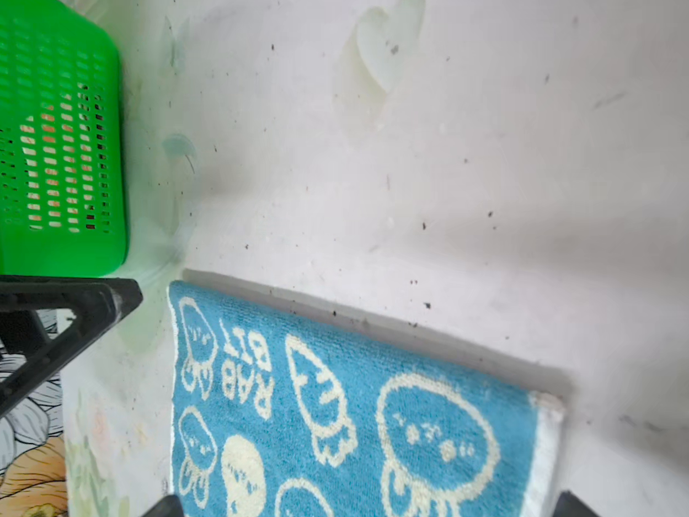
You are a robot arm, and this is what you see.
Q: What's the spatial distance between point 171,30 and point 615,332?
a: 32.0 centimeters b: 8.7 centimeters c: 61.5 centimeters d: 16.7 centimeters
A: a
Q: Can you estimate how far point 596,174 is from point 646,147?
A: 1.2 centimeters
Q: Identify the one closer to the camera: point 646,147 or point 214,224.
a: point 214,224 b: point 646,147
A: b
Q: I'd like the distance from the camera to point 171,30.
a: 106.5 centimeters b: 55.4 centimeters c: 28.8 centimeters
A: c
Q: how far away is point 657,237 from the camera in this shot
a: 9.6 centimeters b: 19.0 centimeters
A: a
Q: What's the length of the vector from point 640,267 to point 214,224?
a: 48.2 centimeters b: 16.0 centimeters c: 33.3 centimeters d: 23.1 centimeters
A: d
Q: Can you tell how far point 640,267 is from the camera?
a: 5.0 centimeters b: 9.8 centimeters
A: b
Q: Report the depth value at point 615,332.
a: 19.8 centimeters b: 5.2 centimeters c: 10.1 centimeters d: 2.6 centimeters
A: c
